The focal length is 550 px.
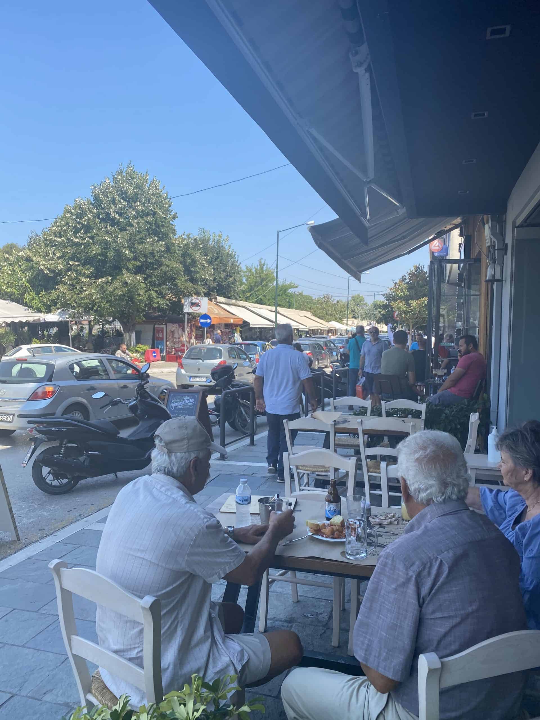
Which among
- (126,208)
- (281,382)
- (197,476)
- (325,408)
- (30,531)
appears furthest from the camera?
(126,208)

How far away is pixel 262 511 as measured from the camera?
9.61 feet

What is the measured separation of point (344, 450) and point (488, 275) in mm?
3451

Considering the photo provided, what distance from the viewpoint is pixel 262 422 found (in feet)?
39.1

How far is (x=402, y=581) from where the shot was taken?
5.71 ft

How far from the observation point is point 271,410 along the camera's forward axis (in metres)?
6.51

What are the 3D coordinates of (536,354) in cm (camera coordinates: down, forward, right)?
(-6, 627, 304)

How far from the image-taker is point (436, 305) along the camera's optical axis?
9.80 metres

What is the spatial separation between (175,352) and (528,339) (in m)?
30.3

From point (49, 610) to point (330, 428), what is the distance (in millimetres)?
2778

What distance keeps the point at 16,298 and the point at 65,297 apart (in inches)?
378

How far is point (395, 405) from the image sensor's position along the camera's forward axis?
6.53m

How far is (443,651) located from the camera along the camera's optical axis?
1.72 metres

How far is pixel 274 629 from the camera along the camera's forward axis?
3441 mm

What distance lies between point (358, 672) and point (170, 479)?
1.28 m

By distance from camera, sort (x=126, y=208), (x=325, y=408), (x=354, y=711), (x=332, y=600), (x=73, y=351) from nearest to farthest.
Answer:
(x=354, y=711)
(x=332, y=600)
(x=325, y=408)
(x=73, y=351)
(x=126, y=208)

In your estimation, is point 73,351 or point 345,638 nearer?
point 345,638

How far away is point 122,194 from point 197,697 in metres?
30.8

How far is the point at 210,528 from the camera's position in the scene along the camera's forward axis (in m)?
2.04

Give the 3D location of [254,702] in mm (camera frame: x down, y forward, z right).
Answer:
(1721, 2754, -78)

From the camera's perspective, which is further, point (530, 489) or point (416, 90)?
point (416, 90)

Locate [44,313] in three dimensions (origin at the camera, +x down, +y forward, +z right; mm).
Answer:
(-2571, 30281, -12466)

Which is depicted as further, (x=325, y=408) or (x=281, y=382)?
(x=325, y=408)
